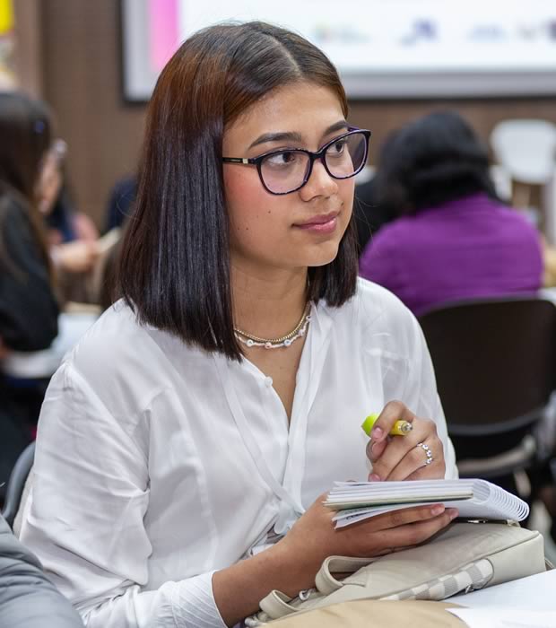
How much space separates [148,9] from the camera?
18.1 ft

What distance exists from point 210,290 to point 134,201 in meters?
0.22

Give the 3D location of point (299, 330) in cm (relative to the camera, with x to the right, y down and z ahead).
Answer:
(3, 3, 149)

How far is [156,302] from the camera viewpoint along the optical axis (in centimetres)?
134

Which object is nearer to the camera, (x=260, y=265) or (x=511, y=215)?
(x=260, y=265)

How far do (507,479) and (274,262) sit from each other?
4.91ft

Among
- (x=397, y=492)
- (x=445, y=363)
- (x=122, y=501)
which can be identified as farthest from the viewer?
(x=445, y=363)

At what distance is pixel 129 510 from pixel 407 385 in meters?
0.49

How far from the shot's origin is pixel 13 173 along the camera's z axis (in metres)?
2.84

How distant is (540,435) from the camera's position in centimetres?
284

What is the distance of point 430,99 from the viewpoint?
5.79m

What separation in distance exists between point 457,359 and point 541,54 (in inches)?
152

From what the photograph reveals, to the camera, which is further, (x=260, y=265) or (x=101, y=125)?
(x=101, y=125)

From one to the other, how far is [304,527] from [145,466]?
0.24 meters

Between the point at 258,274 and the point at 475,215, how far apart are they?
1.46 m

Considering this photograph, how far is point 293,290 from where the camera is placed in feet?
4.85

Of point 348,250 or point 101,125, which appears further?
point 101,125

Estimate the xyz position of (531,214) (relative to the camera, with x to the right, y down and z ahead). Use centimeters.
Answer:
(117, -46, 450)

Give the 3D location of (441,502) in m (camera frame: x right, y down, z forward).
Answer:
(0.19, 0.22, 1.13)

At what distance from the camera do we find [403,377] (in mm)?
1531

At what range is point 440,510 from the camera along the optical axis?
1.18 metres

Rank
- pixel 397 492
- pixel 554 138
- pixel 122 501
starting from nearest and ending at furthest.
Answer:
1. pixel 397 492
2. pixel 122 501
3. pixel 554 138

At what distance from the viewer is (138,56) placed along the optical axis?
560cm
